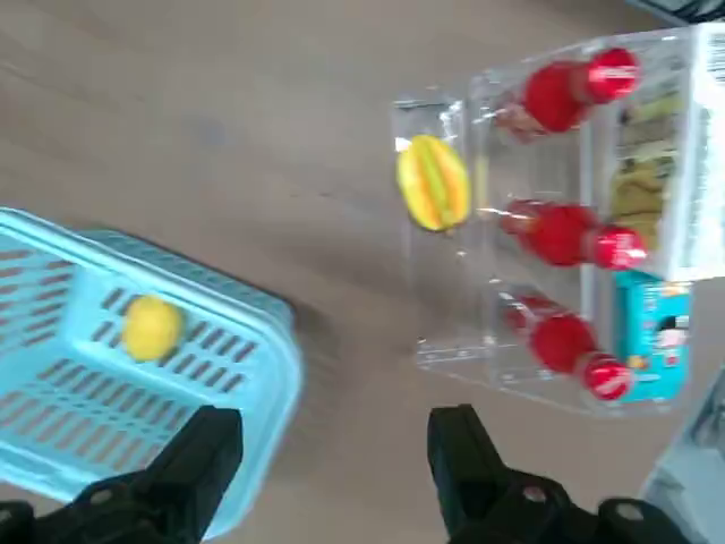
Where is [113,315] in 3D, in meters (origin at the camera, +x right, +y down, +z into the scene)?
(-0.315, 0.049, 0.545)

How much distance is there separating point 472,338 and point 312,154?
11.69 inches

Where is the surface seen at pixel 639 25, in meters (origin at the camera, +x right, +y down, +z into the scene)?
(0.301, -0.276, 0.478)

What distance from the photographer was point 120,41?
1.589 ft

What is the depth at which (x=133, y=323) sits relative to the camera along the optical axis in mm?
489

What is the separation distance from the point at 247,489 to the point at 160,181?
354 millimetres

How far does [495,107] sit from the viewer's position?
0.396 meters

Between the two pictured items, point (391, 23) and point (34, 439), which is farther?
point (391, 23)

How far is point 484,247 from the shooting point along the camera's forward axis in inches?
20.78

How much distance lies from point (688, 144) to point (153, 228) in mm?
523

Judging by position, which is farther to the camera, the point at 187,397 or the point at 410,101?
the point at 187,397

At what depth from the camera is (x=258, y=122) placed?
0.501 metres

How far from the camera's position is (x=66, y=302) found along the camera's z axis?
20.53 inches

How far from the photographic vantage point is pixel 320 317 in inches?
21.50

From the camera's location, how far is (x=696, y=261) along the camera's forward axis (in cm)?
27.7

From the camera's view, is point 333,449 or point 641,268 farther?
point 333,449

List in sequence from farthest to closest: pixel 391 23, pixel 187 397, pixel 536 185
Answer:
pixel 187 397 > pixel 536 185 > pixel 391 23

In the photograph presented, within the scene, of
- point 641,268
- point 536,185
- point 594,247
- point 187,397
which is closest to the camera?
point 594,247

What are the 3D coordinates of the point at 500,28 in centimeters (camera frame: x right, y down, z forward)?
(14.8, -27.4, 48.0)

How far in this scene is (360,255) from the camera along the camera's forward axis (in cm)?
53.1

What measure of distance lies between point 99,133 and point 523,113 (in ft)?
1.524

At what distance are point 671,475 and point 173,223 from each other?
139.8 cm

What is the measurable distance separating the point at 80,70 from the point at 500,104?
46.0cm
